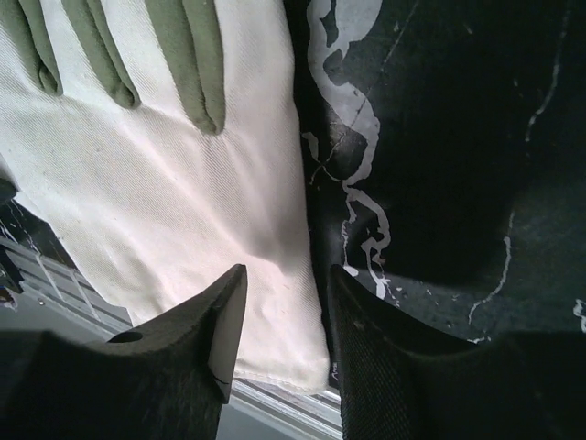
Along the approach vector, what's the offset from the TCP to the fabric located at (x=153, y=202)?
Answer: 2.9 centimetres
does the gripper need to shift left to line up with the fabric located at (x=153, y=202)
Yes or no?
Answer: Yes
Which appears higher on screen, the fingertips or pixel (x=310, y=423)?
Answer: The fingertips
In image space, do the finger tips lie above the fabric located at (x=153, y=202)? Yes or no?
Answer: No
